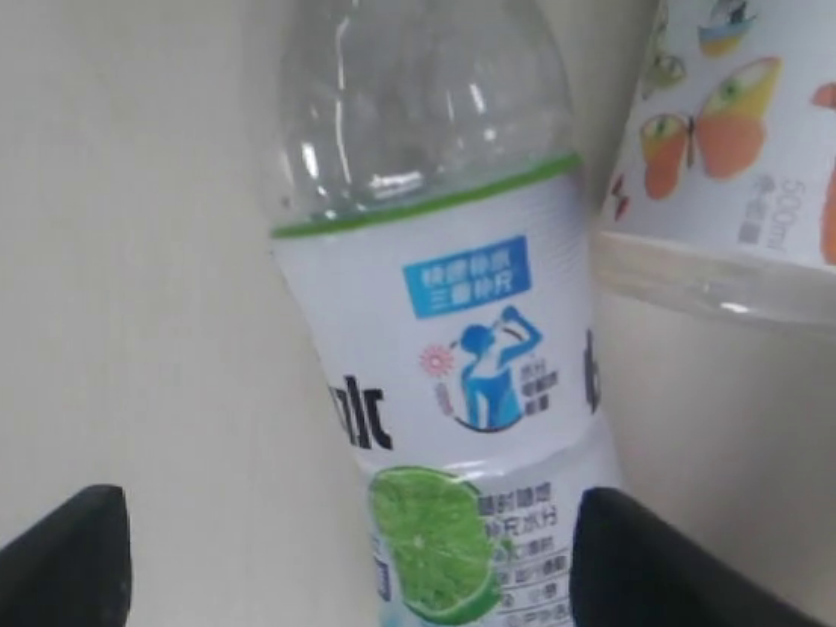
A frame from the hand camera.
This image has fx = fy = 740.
In a straight line, how far is the lime bottle at (421, 177) from the fingertips?
~11.5 cm
